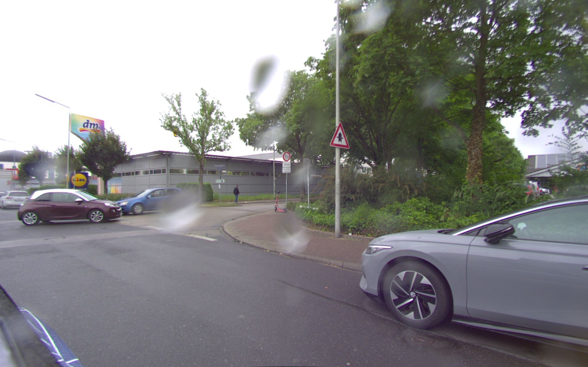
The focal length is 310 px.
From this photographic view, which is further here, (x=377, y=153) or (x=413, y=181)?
(x=377, y=153)

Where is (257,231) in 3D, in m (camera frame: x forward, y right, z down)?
(10.48, -1.10, 1.66)

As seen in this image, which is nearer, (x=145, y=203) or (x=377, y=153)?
(x=377, y=153)

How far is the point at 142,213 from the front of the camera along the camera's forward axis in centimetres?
1698

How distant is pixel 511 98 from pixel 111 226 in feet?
49.2

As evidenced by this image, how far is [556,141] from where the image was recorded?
631 cm

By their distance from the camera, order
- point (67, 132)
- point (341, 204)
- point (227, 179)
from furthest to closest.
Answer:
1. point (227, 179)
2. point (67, 132)
3. point (341, 204)

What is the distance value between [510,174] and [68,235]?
15490 mm

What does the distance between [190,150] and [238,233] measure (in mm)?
15710

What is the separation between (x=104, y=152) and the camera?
26.2 metres

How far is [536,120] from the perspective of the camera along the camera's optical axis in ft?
35.0

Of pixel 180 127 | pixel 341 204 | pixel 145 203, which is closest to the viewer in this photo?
pixel 341 204

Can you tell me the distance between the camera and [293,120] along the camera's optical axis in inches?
587

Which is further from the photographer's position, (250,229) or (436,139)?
(436,139)

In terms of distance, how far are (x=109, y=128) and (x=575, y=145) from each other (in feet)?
103

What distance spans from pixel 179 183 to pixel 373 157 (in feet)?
78.0

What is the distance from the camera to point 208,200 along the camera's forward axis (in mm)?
28550

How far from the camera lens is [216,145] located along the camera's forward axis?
998 inches

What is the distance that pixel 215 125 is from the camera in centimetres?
2651

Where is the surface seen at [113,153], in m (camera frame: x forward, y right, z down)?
(26.77, -15.38, -2.42)

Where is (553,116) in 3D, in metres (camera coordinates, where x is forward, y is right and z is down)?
(10.24, 8.84, -2.17)

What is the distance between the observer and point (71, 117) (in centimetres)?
2903

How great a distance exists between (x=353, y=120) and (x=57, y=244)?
11.3 m
